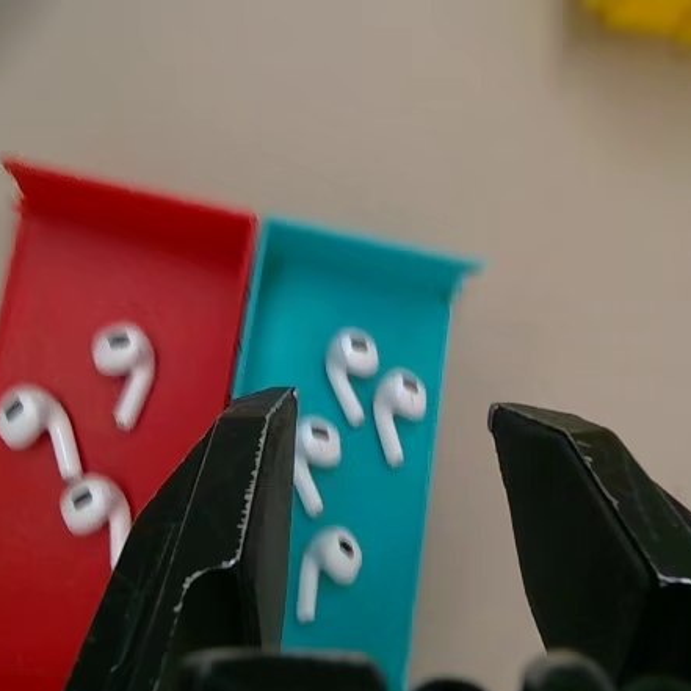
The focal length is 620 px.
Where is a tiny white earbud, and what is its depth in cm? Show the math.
Position in the image: (123, 351)
Edges: (112, 324), (142, 407)
Span in the image = √((142 − 112)² + (407 − 324)²) = 88 px
Actual span ≈ 2.7 cm
Depth = focal length × actual span / span in the image = 620 × 2.7 / 88 = 19.0 cm
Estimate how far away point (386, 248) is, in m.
0.189
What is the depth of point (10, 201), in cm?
19.7
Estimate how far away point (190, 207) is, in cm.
17.7
